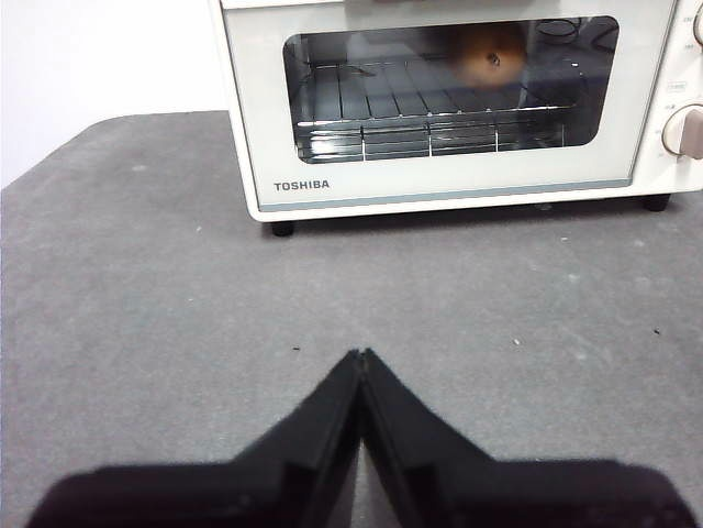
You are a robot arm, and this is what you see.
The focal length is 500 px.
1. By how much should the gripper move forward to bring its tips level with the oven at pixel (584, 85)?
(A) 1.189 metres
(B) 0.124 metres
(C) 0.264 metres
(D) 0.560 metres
(C)
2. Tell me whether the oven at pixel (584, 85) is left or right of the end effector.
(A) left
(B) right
(B)
